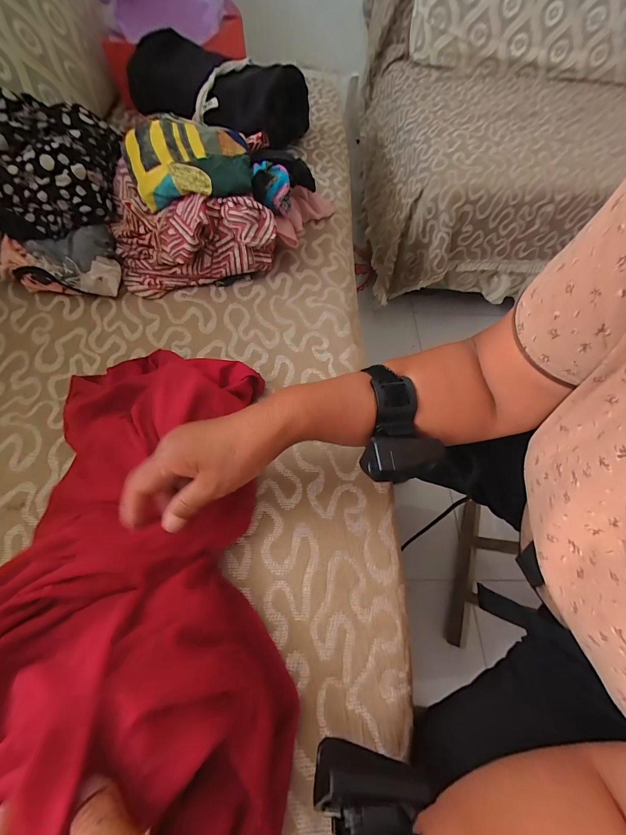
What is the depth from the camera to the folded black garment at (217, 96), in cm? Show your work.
Edges: (128, 64), (309, 112)
True size across the line of sight ≈ 31.3 cm
Apparent size = √((309 − 128)² + (112 − 64)²) = 187 px
Focal length ≈ 330 px
Depth = focal length × true size / apparent size = 330 × 31.3 / 187 = 55.2 cm
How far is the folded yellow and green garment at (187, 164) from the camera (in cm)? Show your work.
Edges: (126, 164), (251, 164)
True size across the line of sight ≈ 16.5 cm
Apparent size = 251 − 126 = 125 px
Depth = focal length × true size / apparent size = 330 × 16.5 / 125 = 43.6 cm
